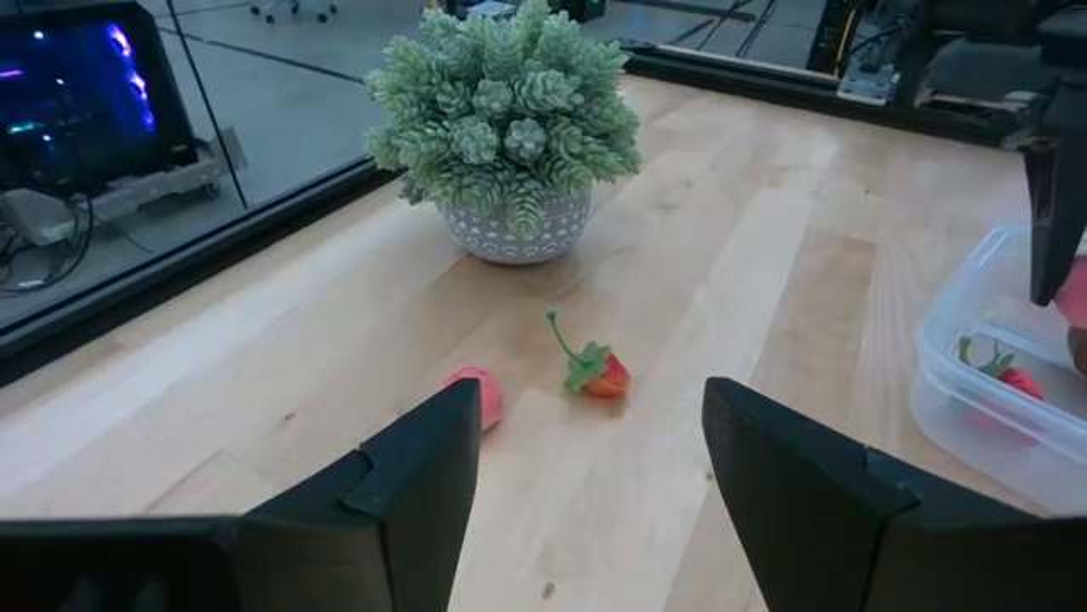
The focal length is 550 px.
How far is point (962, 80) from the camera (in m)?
0.222
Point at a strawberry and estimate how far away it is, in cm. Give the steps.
Pixel: (598, 374)
Edges: (565, 385), (593, 343)
Size in the image = √((593 - 565)² + (385 - 343)²) = 50 px
Actual size ≈ 2.4 cm
Distance from the camera = focal length × actual size / size in the image = 550 × 2.4 / 50 = 26.4 cm
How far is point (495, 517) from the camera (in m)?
0.213
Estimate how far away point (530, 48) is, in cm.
28.6
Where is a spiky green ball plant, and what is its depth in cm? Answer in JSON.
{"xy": [512, 128], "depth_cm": 26.5}
